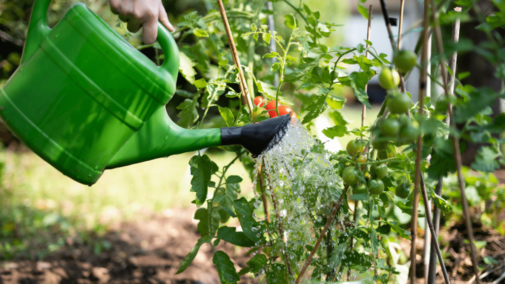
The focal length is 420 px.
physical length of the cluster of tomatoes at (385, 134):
0.178 metres
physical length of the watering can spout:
0.282 metres
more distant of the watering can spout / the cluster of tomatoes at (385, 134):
the watering can spout
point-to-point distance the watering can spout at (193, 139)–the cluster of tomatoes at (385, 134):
0.310 metres
